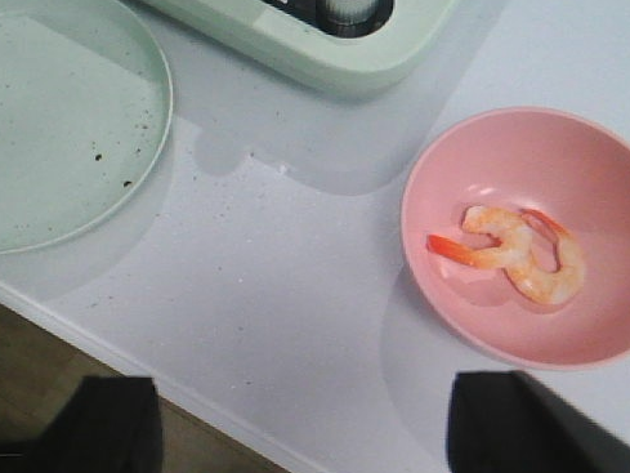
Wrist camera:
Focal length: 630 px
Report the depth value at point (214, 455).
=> About 104.6 centimeters
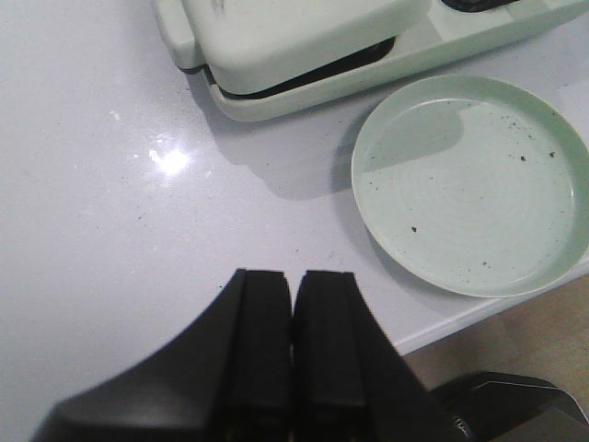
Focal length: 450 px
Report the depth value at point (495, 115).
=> About 38.1 centimeters
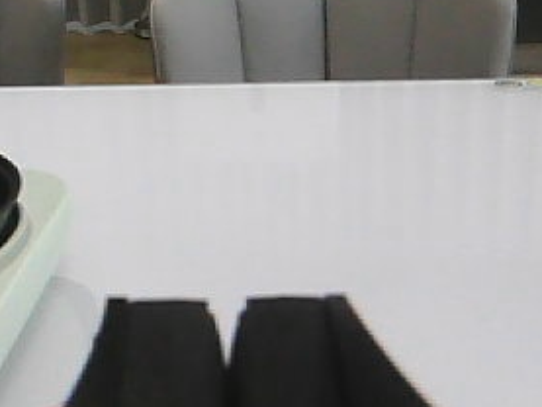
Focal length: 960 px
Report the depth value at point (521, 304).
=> About 55.5 centimeters
